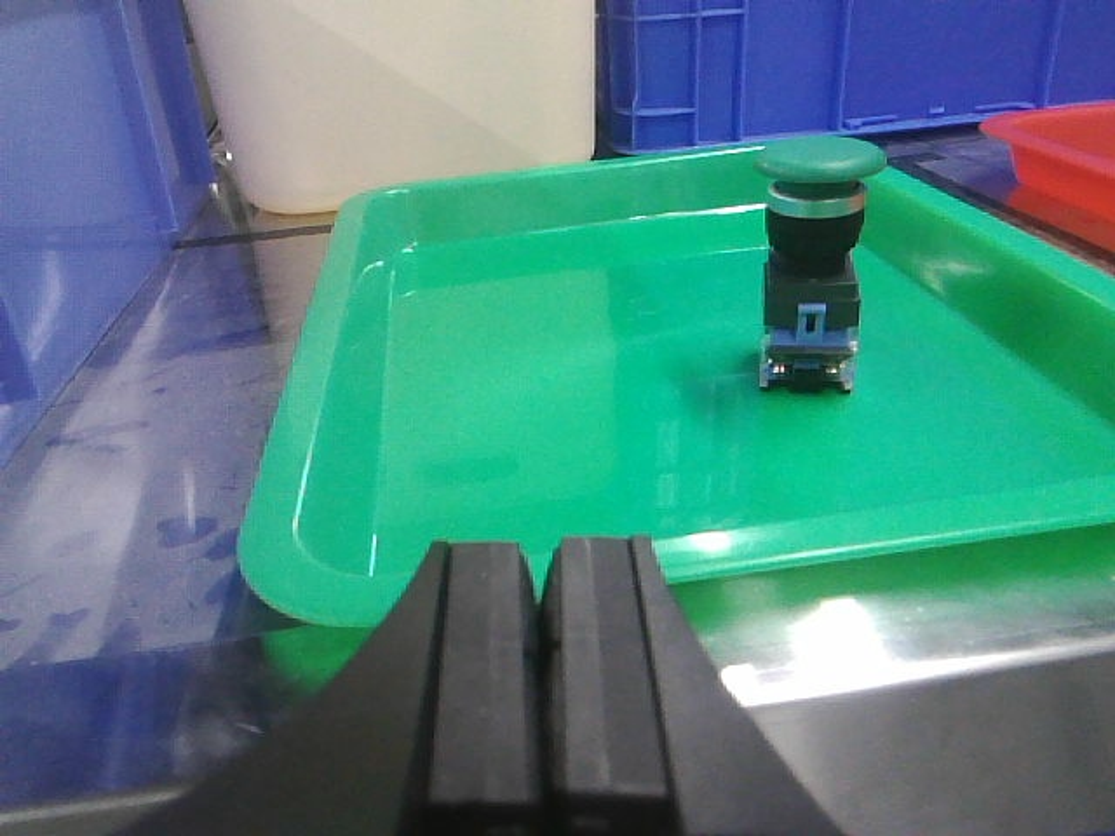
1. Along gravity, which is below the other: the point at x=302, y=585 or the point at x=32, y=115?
The point at x=302, y=585.
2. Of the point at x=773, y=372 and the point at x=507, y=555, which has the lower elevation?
The point at x=773, y=372.
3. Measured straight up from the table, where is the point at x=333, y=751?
8.6 cm.
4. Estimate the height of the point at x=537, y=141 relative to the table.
2.0 cm.
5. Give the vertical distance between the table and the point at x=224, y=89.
7.6 cm.
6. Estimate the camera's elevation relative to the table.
14.2 cm.
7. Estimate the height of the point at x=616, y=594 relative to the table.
7.5 cm.
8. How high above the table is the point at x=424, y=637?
8.0 cm.
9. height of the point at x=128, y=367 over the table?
0.0 cm.
